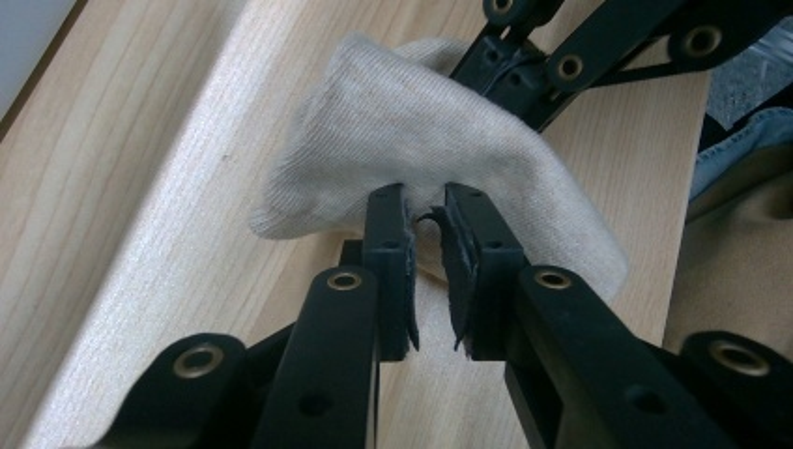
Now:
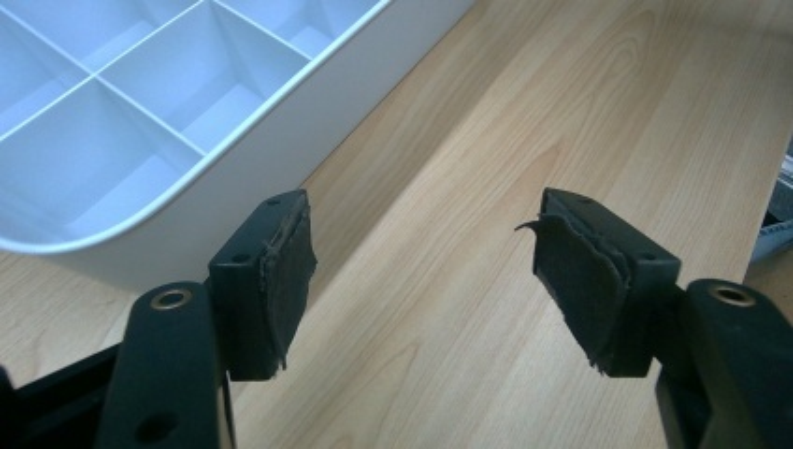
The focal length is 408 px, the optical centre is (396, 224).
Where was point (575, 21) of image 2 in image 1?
out of view
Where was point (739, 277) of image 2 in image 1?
[659, 329]
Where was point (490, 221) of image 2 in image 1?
hidden
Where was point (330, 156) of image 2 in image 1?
out of view
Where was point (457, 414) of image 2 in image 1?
out of view
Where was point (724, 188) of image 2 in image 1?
[630, 174]
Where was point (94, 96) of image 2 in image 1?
out of view
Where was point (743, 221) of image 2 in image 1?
[660, 227]
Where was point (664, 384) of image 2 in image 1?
on the gripper
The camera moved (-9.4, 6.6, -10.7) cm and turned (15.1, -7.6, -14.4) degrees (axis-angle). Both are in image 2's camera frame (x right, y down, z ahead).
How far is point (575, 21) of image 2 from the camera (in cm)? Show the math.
In image 1: out of view, so can't triangulate
Depth by eye ≈ 28.6 cm
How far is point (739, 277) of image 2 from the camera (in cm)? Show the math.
In image 1: (659, 329)
Lens distortion: small
With the camera's turn undone = (659, 329) rotated by (-15.1, 7.6, 14.4) degrees = (730, 565)
Disparity in y = 565 − 277 = 288 px
Pixels from centre = 565 − 224 = 341 px
Depth = (focal length × move down − pixels from centre × move ahead) ÷ disparity = (408 × 6.6 − 341 × (-10.7)) ÷ 288 = (2692.8 − (-3648.7)) ÷ 288 = 6341.5 ÷ 288 = 22.0 cm
